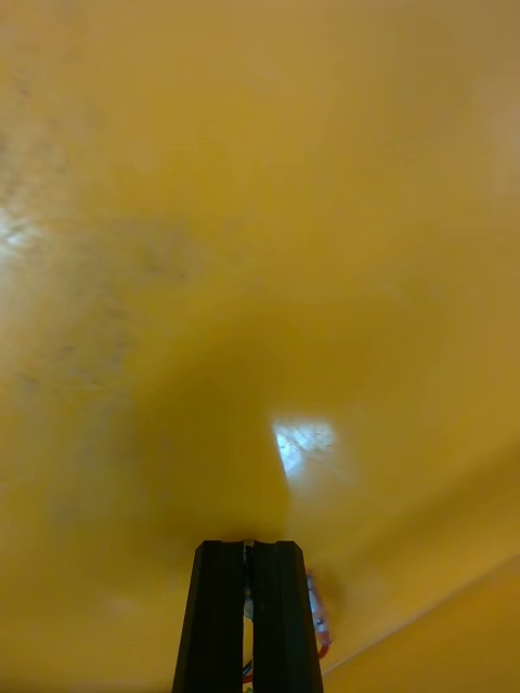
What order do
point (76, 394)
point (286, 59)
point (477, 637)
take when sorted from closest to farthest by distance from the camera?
1. point (286, 59)
2. point (76, 394)
3. point (477, 637)

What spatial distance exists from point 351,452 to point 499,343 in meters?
0.038

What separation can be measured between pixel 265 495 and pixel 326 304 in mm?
49

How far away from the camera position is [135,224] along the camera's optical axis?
0.068m

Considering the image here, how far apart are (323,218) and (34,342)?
55 millimetres

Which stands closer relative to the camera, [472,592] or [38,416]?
[38,416]

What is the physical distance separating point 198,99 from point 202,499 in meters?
0.080

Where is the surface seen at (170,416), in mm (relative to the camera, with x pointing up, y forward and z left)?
(-14, 87, 16)

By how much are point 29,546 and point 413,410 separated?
94mm

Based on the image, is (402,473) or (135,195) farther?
(402,473)

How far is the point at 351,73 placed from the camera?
6.1 centimetres

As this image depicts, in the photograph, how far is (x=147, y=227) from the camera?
69 millimetres

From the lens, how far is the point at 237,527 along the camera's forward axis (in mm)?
104

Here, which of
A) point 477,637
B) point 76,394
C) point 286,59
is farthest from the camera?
point 477,637

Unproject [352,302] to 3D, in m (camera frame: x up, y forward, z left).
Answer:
(0.008, 0.078, -0.019)

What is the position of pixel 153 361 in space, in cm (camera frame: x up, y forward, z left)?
(-0.3, 8.0, 1.8)

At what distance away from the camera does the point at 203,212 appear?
0.224 feet

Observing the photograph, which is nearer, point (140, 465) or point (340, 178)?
point (340, 178)

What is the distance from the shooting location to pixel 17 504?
94mm

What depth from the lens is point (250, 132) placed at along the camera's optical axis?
6.3cm

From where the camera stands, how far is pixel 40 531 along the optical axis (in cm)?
9.9

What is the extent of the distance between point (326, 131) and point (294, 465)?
0.220 ft

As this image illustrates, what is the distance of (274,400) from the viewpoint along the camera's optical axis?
0.285 ft
